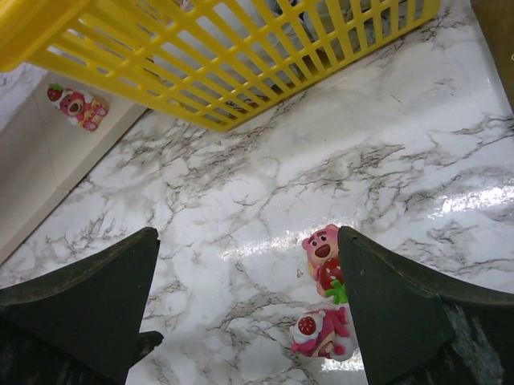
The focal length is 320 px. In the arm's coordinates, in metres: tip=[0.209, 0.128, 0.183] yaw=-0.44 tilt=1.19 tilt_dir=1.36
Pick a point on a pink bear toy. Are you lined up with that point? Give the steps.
Pink bear toy: pixel (322, 249)
Where the gripper would land if lowered vertically: (331, 253)
Offset right in the picture ≈ -0.007 m
Offset up in the picture ≈ 0.003 m
Picture right, in the arm's axes = (cos(yaw), sin(yaw)) = (cos(-0.44), sin(-0.44)) = (0.905, -0.426)
Picture up, in the arm's axes = (-sin(yaw), cos(yaw)) = (0.426, 0.905)
Move = offset right × picture right + offset up × picture up = -0.007 × (0.905, -0.426) + 0.003 × (0.426, 0.905) = (-0.005, 0.006) m
Goal = tip + move = (0.209, 0.128) + (-0.005, 0.006) = (0.204, 0.134) m
Length of the move = √((-0.005)² + 0.006²) = 0.008 m
Lined up (within 0.02 m)? 0.008 < 0.02, so yes
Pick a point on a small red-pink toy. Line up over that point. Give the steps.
Small red-pink toy: pixel (86, 108)
Where the gripper would land if lowered vertically: (331, 253)
Offset right in the picture ≈ -0.332 m
Offset up in the picture ≈ 0.217 m
Picture right, in the arm's axes = (cos(yaw), sin(yaw)) = (cos(-0.44), sin(-0.44)) = (0.905, -0.426)
Picture up, in the arm's axes = (-sin(yaw), cos(yaw)) = (0.426, 0.905)
Move = offset right × picture right + offset up × picture up = -0.332 × (0.905, -0.426) + 0.217 × (0.426, 0.905) = (-0.208, 0.338) m
Goal = tip + move = (0.209, 0.128) + (-0.208, 0.338) = (0.001, 0.466) m
Length of the move = √((-0.208)² + 0.338²) = 0.397 m
Lined up before moving (within 0.02 m)? 0.397 ≥ 0.02, so no
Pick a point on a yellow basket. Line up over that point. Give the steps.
Yellow basket: pixel (211, 63)
Where the gripper would land if lowered vertically: (331, 253)
Offset right in the picture ≈ -0.062 m
Offset up in the picture ≈ 0.150 m
Picture right, in the arm's axes = (cos(yaw), sin(yaw)) = (cos(-0.44), sin(-0.44)) = (0.905, -0.426)
Picture up, in the arm's axes = (-sin(yaw), cos(yaw)) = (0.426, 0.905)
Move = offset right × picture right + offset up × picture up = -0.062 × (0.905, -0.426) + 0.150 × (0.426, 0.905) = (0.008, 0.162) m
Goal = tip + move = (0.209, 0.128) + (0.008, 0.162) = (0.217, 0.290) m
Length of the move = √(0.008² + 0.162²) = 0.162 m
Lined up before moving (within 0.02 m)? 0.162 ≥ 0.02, so no
